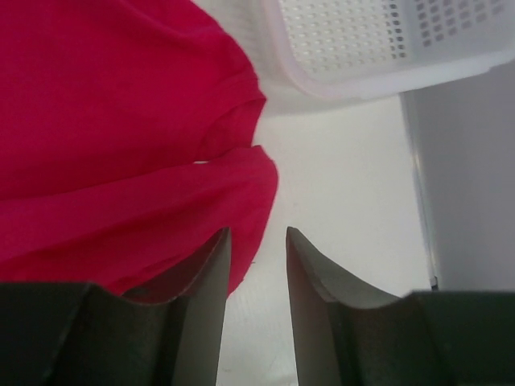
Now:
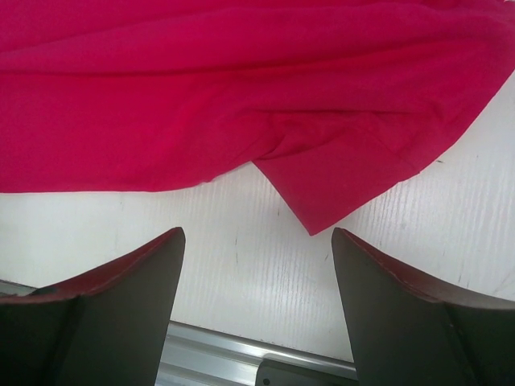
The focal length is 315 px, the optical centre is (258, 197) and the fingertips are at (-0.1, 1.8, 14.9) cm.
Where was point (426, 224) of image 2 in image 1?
[260, 312]
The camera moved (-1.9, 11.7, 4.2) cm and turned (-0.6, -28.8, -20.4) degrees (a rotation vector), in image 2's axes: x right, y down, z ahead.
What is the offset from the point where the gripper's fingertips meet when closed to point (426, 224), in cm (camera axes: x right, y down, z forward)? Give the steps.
Match in image 1: (260, 312)
Lens distortion: small
With the camera's turn undone = (260, 312) rotated by (0.6, 28.8, 20.4) degrees = (382, 343)
Shift in y = 343 - 224 = 119 px
Pixels from centre = 343 - 197 = 146 px
Depth = (focal length × move down - pixels from centre × move ahead) / shift = (315 × 11.7 - 146 × 4.2) / 119 = (3685.5 - 613.2) / 119 = 3072.3 / 119 = 25.8 cm
Right of the camera = (x - centre x) × depth / focal length = (426 - 258) × 25.8 / 315 = 13.8 cm
Down from the camera = (y - centre y) × depth / focal length = (224 - 197) × 25.8 / 315 = 2.2 cm
From the fingertips = (right, down, depth) - fingertips = (13.8, 2.2, 25.8) - (-0.1, 1.8, 14.9) = (13.9, 0.4, 10.9) cm
Between the fingers? no
